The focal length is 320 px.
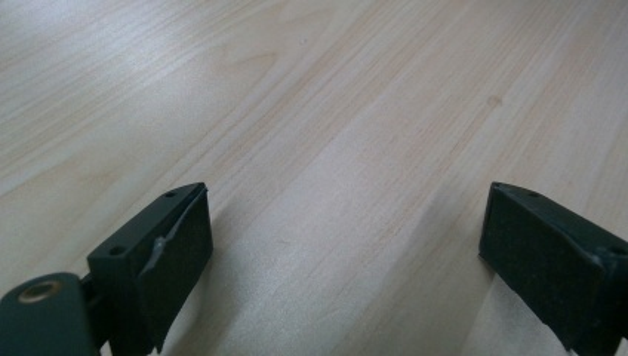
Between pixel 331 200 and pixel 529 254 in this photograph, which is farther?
pixel 331 200

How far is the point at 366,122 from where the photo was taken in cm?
13.2

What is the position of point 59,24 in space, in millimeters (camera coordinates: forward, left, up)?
(158, 126, 76)

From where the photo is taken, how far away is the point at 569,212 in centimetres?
7.3

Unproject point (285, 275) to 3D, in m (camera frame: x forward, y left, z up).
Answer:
(0.104, 0.009, -0.031)

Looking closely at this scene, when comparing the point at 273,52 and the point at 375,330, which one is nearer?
the point at 375,330

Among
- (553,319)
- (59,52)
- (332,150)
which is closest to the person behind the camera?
(553,319)

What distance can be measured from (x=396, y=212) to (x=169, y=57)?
4.81 inches

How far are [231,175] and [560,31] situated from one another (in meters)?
0.173

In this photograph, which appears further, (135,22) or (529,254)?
(135,22)

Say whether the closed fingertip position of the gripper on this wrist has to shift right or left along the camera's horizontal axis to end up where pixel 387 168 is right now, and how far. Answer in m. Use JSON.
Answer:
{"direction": "right", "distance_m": 0.018}

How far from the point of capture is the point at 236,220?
4.42 inches

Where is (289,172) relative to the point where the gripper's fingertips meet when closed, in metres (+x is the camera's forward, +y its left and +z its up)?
(0.007, 0.019, 0.009)

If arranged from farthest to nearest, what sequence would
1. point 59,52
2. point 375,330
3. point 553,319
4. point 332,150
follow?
1. point 59,52
2. point 332,150
3. point 375,330
4. point 553,319

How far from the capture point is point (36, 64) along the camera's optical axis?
0.476 ft

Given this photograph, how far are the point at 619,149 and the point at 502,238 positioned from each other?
9.0 centimetres

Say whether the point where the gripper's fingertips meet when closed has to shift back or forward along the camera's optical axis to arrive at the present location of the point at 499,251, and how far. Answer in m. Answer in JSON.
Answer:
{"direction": "back", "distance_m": 0.030}

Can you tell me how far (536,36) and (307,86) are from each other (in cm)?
11.8

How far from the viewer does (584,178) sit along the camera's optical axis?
12.1 cm

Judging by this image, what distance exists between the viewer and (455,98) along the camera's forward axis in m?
0.138

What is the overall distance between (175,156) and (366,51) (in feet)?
0.317

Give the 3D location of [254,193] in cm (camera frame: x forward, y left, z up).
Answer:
(11.7, 2.2, -0.6)

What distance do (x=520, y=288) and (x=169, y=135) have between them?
0.127 meters

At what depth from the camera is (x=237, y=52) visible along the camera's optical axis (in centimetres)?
14.9

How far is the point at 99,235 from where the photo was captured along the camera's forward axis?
0.359 ft

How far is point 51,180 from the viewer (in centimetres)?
11.9

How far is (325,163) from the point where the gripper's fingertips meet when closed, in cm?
1.7
